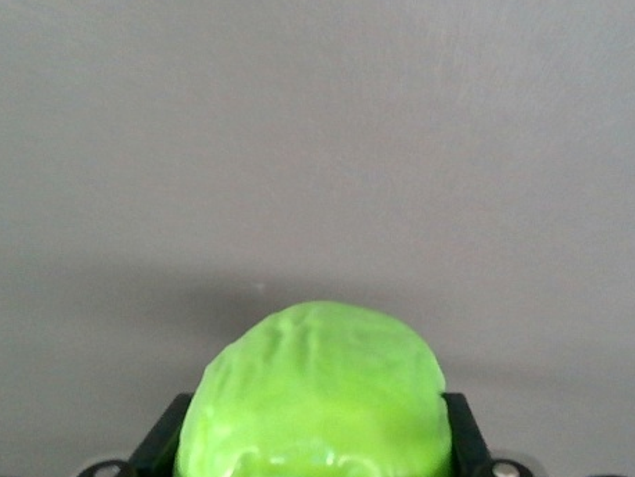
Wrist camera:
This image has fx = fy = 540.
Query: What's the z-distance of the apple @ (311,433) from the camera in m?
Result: 0.116 meters
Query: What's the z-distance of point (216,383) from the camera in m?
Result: 0.131 meters
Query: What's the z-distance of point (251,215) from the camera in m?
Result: 0.316 meters
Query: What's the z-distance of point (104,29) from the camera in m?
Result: 0.311 meters
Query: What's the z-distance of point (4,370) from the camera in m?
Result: 0.351 meters
